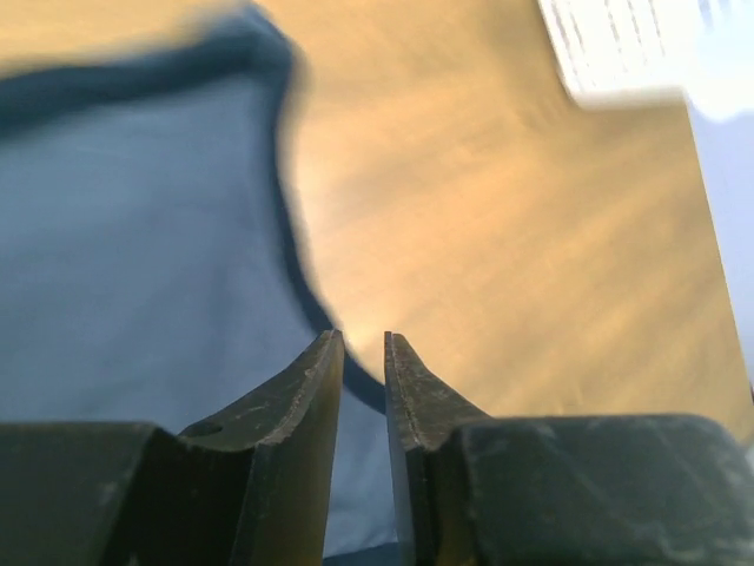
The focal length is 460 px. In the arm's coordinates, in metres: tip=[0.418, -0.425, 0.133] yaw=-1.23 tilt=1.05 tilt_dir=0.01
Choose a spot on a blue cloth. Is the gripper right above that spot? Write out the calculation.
Blue cloth: pixel (156, 295)
Spot straight below the gripper: (270, 335)
Error right in the picture ≈ -0.056 m
Error up in the picture ≈ 0.019 m
Picture right, in the arm's axes = (cos(yaw), sin(yaw)) = (cos(-1.23), sin(-1.23)) = (0.334, -0.942)
Picture up, in the arm's axes = (-sin(yaw), cos(yaw)) = (0.942, 0.334)
Move = error right * picture right + error up * picture up = -0.056 * (0.334, -0.942) + 0.019 * (0.942, 0.334) = (-0.001, 0.059) m
Goal = tip + move = (0.418, -0.425) + (-0.001, 0.059) = (0.417, -0.366) m
Distance to move = sqrt((-0.001)^2 + 0.059^2) = 0.059 m
Lined up (within 0.02 m)? 0.059 >= 0.02, so no
